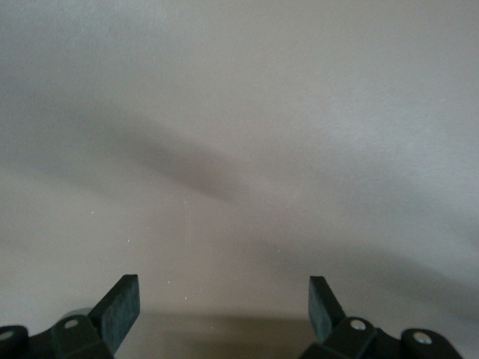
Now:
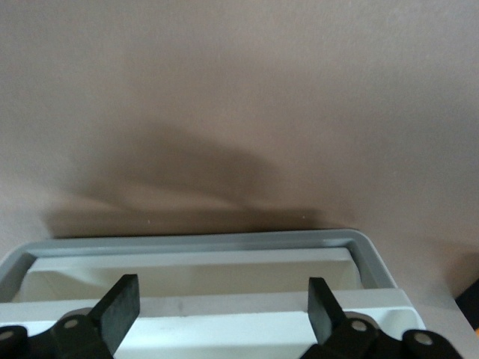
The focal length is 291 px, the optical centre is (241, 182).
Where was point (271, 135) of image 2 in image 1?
out of view
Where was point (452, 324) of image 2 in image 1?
out of view
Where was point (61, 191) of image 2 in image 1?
out of view
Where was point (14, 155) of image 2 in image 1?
out of view
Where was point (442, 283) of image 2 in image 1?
out of view
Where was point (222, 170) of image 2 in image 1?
out of view
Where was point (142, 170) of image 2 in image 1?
out of view
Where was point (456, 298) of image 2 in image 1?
out of view
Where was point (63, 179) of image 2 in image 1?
out of view
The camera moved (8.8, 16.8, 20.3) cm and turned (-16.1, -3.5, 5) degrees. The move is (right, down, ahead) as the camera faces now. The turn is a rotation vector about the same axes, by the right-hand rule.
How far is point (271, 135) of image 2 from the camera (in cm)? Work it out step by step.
Same point in image 1: out of view, so can't triangulate
Depth by eye ≈ 19.2 cm
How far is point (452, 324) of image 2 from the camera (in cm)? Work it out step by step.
Same point in image 1: out of view, so can't triangulate
Depth by eye ≈ 32.1 cm
